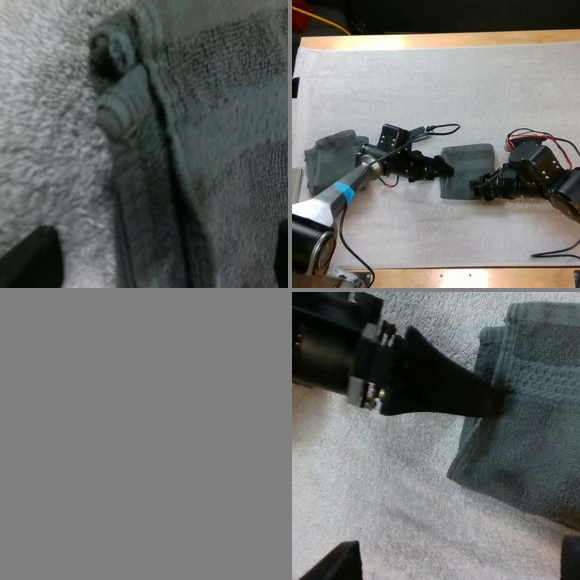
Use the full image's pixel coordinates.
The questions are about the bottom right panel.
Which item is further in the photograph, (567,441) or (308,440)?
(308,440)

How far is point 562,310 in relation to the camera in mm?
279

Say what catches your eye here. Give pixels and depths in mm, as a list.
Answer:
- towel (560,418): 275 mm

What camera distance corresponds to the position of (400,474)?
13.72 inches

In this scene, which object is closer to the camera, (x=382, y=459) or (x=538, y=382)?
(x=538, y=382)

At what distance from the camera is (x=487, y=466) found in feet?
0.968

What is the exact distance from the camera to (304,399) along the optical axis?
0.422 meters

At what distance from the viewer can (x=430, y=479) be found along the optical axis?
33.2 centimetres

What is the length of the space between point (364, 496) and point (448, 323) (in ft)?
0.587

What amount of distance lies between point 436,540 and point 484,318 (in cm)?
19.0

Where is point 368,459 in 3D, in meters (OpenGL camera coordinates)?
(-0.065, -0.023, -0.369)

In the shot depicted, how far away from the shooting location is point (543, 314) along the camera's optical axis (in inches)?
11.21

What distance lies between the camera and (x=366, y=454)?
0.371 meters

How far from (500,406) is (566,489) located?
0.080 meters

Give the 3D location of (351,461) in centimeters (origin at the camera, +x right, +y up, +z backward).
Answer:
(-8.4, -2.5, -38.0)

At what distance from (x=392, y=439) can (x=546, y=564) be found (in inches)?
6.69

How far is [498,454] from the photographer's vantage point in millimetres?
293
